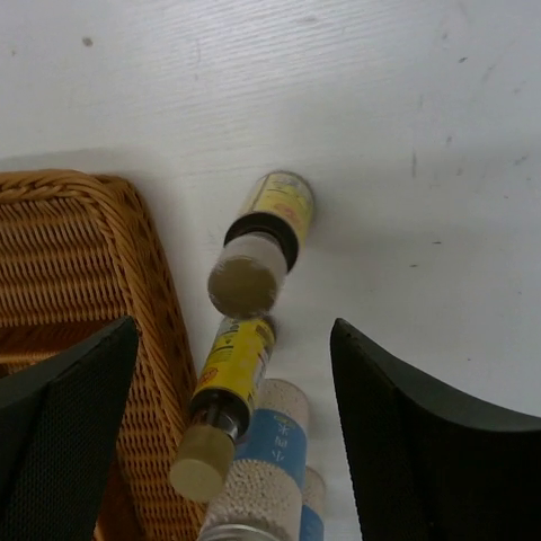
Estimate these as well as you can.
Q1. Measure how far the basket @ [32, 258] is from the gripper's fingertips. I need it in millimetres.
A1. 263 millimetres.

